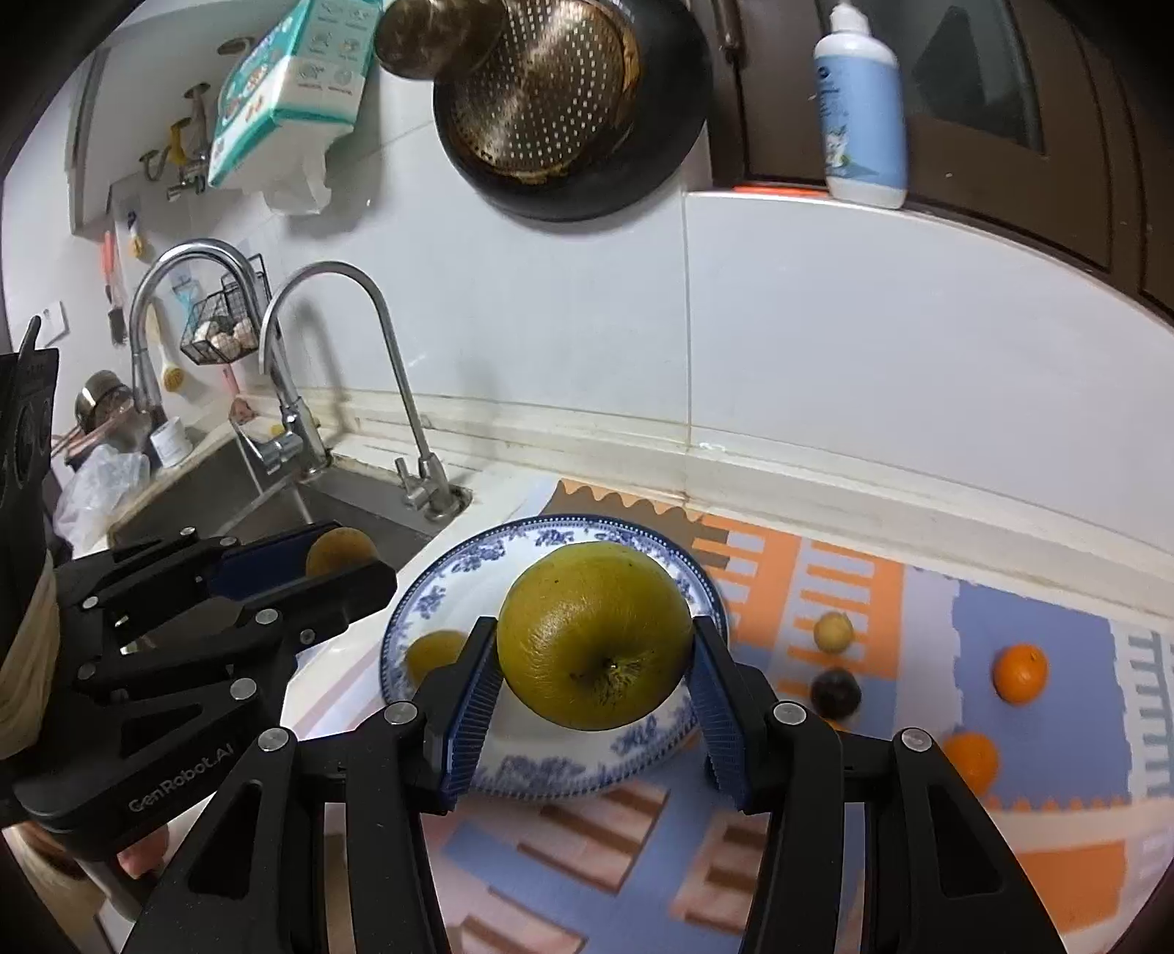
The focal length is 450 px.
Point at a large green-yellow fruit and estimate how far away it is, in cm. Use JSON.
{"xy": [593, 627], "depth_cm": 9.6}
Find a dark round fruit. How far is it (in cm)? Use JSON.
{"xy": [833, 690], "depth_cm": 20.1}
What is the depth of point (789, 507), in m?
0.34
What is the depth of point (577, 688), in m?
0.10
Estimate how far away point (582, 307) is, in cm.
34.2
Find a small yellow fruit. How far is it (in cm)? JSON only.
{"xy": [340, 548], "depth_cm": 14.2}
